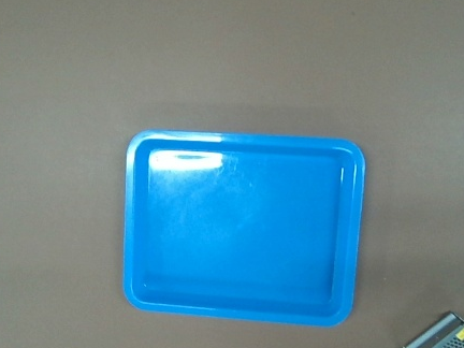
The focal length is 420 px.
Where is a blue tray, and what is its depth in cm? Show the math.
Location: (242, 229)
Opposite edges: (126, 222), (357, 233)
Apparent size = √((357 − 126)² + (233 − 222)²) = 231 px
Actual size ≈ 33.1 cm
Depth = focal length × actual size ÷ apparent size = 420 × 33.1 ÷ 231 = 60.2 cm
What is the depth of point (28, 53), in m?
0.62
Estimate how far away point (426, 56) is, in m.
0.57
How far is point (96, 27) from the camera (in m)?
0.61
